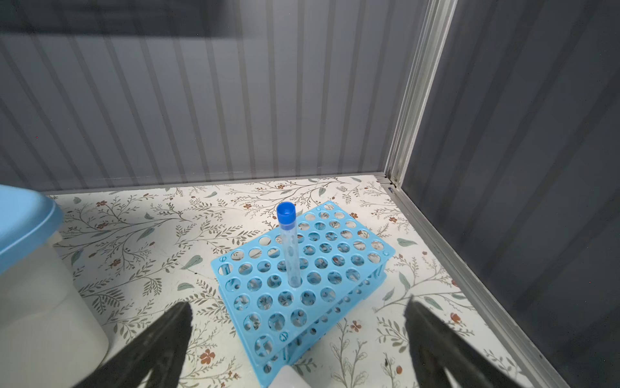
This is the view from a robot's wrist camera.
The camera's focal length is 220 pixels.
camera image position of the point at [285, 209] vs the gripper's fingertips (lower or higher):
higher
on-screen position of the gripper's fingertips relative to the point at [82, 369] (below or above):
above
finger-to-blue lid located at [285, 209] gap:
91mm
